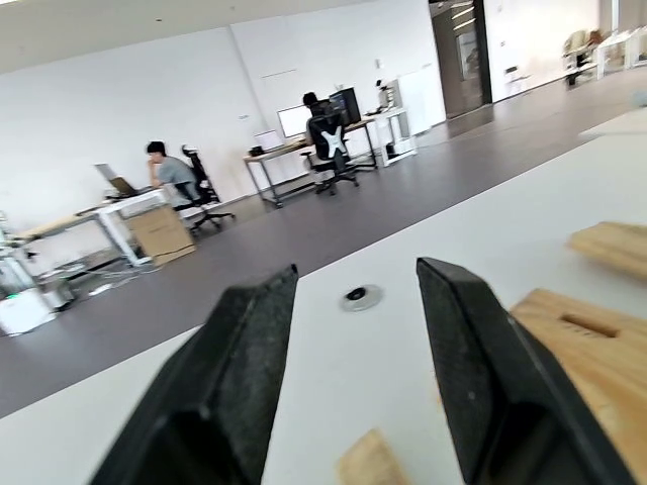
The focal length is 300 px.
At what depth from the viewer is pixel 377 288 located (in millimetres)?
401

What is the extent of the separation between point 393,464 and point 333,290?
246mm

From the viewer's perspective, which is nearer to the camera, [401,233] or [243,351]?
[243,351]

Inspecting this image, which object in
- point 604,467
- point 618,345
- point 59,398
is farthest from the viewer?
point 59,398

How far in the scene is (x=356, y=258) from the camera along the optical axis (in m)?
0.489

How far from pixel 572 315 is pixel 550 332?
0.024m

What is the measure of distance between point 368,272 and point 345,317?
9.9cm

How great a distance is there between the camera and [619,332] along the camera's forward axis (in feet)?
0.648

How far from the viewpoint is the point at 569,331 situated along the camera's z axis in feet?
0.681

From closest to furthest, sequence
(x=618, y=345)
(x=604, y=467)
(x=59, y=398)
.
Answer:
1. (x=604, y=467)
2. (x=618, y=345)
3. (x=59, y=398)

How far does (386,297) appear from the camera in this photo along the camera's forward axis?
0.379 metres

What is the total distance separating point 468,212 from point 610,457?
52.1cm

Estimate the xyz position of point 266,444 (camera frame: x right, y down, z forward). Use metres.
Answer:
(-0.017, 0.043, 0.071)

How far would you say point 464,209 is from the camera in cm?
53.8

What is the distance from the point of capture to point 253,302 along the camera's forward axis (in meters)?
0.067

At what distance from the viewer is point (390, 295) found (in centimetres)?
38.1

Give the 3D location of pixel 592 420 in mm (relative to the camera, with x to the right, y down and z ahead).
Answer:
(41, 26, 49)

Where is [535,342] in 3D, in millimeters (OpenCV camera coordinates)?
(38, 16, 60)

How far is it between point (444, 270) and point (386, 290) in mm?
315

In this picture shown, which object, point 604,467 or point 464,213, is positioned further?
point 464,213

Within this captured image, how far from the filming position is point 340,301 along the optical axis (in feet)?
1.307

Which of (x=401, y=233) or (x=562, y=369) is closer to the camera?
(x=562, y=369)
